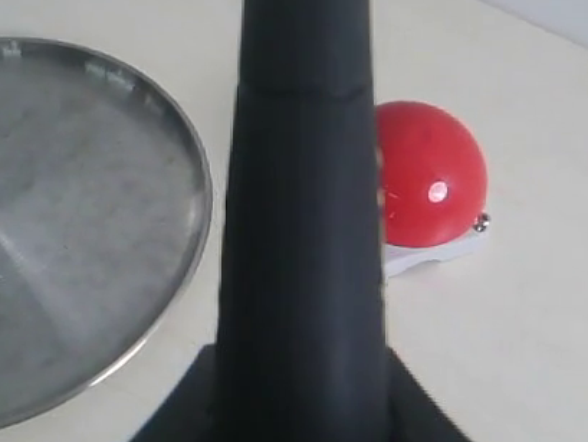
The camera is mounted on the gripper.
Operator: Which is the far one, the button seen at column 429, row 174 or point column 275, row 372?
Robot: The button seen at column 429, row 174
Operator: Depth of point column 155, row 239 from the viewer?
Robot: 16.1 in
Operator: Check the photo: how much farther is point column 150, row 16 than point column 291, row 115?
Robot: 16.7 in
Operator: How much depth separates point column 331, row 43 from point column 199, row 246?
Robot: 12.3 in
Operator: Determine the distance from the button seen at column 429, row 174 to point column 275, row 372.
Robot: 11.8 in
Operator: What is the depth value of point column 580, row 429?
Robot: 14.6 in
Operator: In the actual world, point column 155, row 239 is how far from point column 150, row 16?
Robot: 7.5 in
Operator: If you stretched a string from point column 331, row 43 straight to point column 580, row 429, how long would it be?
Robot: 13.4 in
